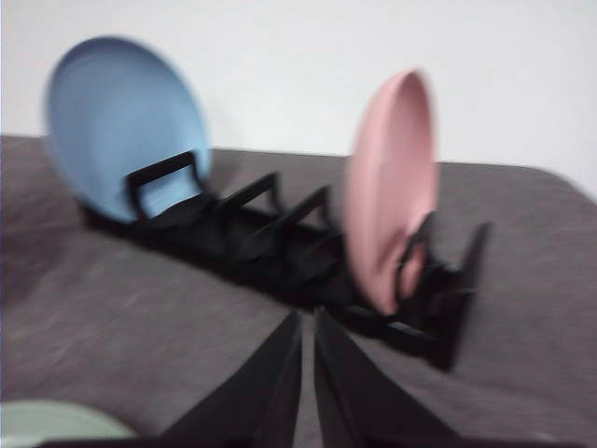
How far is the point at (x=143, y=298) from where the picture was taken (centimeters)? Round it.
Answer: ~38 cm
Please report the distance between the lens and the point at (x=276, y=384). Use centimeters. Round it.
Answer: ~8 cm
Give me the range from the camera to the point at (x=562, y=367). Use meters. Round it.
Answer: ~0.34 m
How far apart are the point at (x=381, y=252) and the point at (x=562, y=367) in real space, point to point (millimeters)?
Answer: ~170 mm
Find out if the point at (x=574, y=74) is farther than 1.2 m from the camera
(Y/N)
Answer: N
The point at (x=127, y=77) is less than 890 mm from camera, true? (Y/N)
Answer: Y
